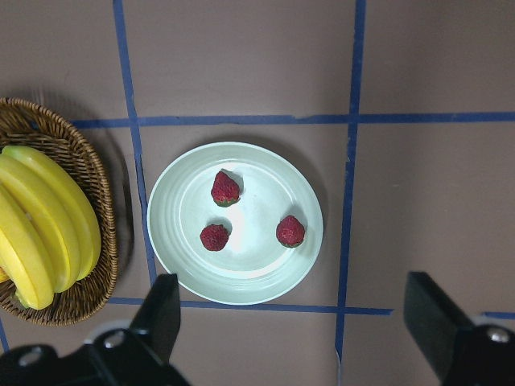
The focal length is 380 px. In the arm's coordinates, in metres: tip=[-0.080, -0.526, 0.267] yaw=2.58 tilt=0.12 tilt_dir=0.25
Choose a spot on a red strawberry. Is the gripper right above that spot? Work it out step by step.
Red strawberry: at (290, 231)
Where the gripper would land: (299, 157)
Offset right in the picture ≈ -0.008 m
Offset up in the picture ≈ -0.075 m
Picture right, in the arm's axes = (cos(yaw), sin(yaw)) = (cos(2.58), sin(2.58)) = (-0.846, 0.533)
Picture up, in the arm's axes = (-sin(yaw), cos(yaw)) = (-0.533, -0.846)
Move = offset right · picture right + offset up · picture up = -0.008 · (-0.846, 0.533) + (-0.075) · (-0.533, -0.846) = (0.047, 0.059) m
Goal = tip + move = (-0.080, -0.526) + (0.047, 0.059) = (-0.033, -0.467) m
Length of the move = √(0.047² + 0.059²) = 0.075 m
Lined up (within 0.02 m)? 0.075 ≥ 0.02, so no
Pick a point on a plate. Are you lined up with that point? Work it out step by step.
Plate: at (254, 269)
Where the gripper would land: (299, 157)
Offset right in the picture ≈ -0.053 m
Offset up in the picture ≈ -0.136 m
Picture right, in the arm's axes = (cos(yaw), sin(yaw)) = (cos(2.58), sin(2.58)) = (-0.846, 0.533)
Picture up, in the arm's axes = (-sin(yaw), cos(yaw)) = (-0.533, -0.846)
Move = offset right · picture right + offset up · picture up = -0.053 · (-0.846, 0.533) + (-0.136) · (-0.533, -0.846) = (0.117, 0.087) m
Goal = tip + move = (-0.080, -0.526) + (0.117, 0.087) = (0.037, -0.439) m
Length of the move = √(0.117² + 0.087²) = 0.146 m
Lined up (within 0.02 m)? 0.146 ≥ 0.02, so no
